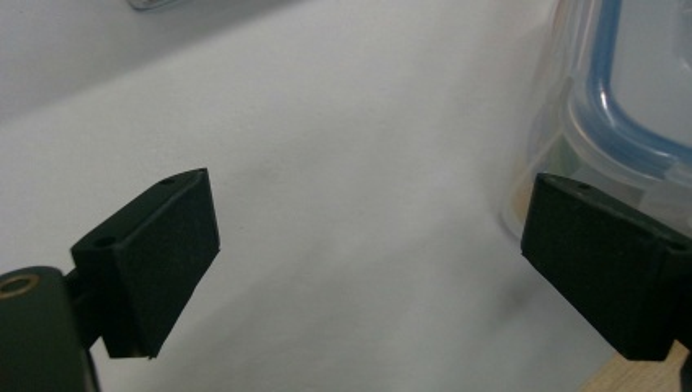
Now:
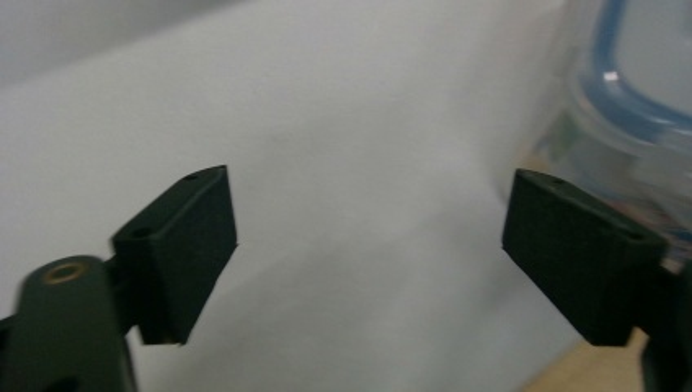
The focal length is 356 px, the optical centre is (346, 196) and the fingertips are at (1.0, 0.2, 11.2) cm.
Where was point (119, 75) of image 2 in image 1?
[99, 114]
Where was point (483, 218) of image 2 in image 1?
[484, 236]
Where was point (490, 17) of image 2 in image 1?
[476, 38]
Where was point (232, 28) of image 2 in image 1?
[216, 58]
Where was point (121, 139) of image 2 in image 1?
[102, 181]
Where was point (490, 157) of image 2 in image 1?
[487, 179]
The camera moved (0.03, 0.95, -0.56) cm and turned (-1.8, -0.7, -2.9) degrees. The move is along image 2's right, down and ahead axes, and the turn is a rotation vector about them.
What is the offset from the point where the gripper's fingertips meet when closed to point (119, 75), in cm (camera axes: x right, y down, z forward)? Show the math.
Same point in image 1: (99, 114)
Lens distortion: small
Without the rotation = (99, 114) rotated by (1.8, 0.7, 2.9) degrees = (108, 91)
Disparity in y = 91 − 75 = 16 px
Pixels from centre = 91 − 196 = -105 px
Depth = (focal length × move down − pixels from centre × move ahead) ÷ disparity = (356 × 0.95 − (-105) × (-0.56)) ÷ 16 = (338.2 − 58.8) ÷ 16 = 279.4 ÷ 16 = 17.5 cm
Right of the camera = (x − centre x) × depth ÷ focal length = (119 − 346) × 17.5 ÷ 356 = -11.2 cm
Down from the camera = (y − centre y) × depth ÷ focal length = (75 − 196) × 17.5 ÷ 356 = -5.9 cm
From the fingertips = (right, down, depth) − fingertips = (-11.2, -5.9, 17.5) − (1.0, 0.2, 11.2) = (-12.2, -6.1, 6.3) cm
Would the fingertips close on that exact spot? no
